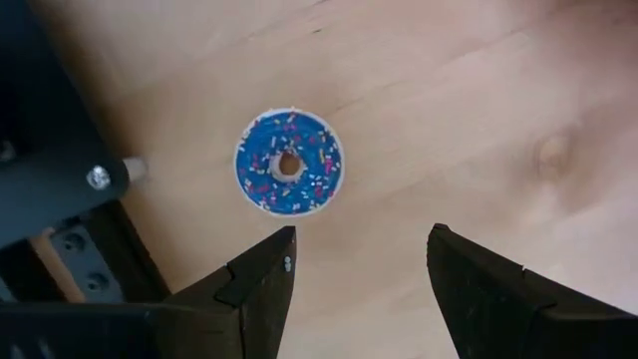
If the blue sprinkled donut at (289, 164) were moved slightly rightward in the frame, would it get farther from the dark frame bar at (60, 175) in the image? yes
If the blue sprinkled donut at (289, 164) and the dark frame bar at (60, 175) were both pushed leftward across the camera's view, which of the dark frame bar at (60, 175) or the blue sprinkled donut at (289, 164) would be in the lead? the dark frame bar
